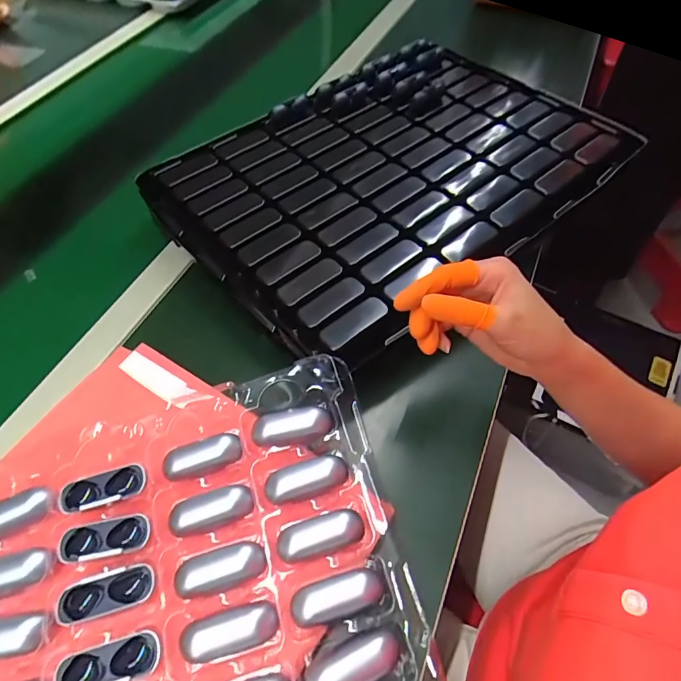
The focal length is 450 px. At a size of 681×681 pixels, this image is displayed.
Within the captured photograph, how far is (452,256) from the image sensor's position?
16.77 inches

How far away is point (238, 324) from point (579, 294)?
1.16 m

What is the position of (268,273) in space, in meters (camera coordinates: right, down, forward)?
(-0.065, -0.061, 0.410)

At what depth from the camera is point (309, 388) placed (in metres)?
0.33

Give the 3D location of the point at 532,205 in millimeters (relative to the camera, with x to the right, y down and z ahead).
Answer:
(192, -135, 449)

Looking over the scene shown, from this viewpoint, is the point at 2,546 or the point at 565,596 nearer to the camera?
the point at 565,596

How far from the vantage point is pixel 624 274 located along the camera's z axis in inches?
53.75

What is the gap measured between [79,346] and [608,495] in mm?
1142

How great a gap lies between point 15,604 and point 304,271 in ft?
1.04

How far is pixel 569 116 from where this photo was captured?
1.788 ft

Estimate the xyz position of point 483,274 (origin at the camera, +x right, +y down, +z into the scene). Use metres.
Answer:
(0.099, -0.046, 0.310)

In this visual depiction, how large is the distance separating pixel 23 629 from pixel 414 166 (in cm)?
51.5

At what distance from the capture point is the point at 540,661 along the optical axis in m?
0.26

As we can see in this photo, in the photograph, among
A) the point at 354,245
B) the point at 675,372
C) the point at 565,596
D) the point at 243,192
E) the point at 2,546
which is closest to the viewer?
the point at 565,596

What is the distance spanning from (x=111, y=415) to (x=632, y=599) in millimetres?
374

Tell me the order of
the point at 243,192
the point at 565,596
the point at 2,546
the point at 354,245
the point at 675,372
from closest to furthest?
the point at 565,596 < the point at 2,546 < the point at 354,245 < the point at 243,192 < the point at 675,372

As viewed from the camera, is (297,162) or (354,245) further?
(297,162)

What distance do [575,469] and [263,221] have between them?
3.170ft

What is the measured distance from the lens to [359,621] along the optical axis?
11.17 inches

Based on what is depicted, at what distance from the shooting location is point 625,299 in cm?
140.3

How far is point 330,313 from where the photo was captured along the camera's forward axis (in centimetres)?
38.5

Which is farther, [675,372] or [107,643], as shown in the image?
[675,372]

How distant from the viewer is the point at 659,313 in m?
1.29
